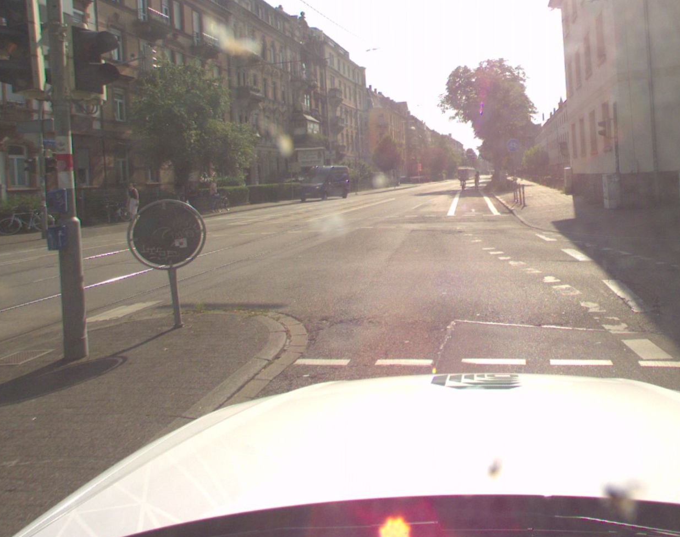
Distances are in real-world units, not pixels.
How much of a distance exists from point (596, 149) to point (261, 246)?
12.8m

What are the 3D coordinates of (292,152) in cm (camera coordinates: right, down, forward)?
(-465, -1235, 5865)

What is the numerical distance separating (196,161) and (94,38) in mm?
29536

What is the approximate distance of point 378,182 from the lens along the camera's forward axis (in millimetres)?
71125

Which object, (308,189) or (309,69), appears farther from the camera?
(309,69)

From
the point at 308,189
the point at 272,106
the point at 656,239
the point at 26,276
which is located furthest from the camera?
the point at 272,106

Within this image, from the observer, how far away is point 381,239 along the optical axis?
1264 centimetres

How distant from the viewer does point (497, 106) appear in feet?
138

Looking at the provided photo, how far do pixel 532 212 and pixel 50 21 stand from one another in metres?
15.4

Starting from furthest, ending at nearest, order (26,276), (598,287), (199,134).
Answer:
1. (199,134)
2. (26,276)
3. (598,287)

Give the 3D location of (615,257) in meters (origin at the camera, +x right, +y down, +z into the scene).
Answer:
(4.39, -0.10, 7.90)

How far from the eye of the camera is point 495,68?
42.5 meters

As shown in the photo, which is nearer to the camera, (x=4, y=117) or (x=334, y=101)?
(x=4, y=117)

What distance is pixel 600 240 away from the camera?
1036 centimetres

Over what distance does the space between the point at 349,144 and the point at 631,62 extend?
6750cm

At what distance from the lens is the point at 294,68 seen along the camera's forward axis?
59905 mm

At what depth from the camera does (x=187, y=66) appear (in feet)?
111

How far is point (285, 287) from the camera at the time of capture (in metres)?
7.59

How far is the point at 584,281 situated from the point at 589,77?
1538cm

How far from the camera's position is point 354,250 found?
36.4ft

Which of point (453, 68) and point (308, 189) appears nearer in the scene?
point (308, 189)

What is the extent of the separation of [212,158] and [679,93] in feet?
85.3

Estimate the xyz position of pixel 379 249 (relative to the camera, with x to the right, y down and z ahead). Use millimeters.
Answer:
(865, -402, 11209)
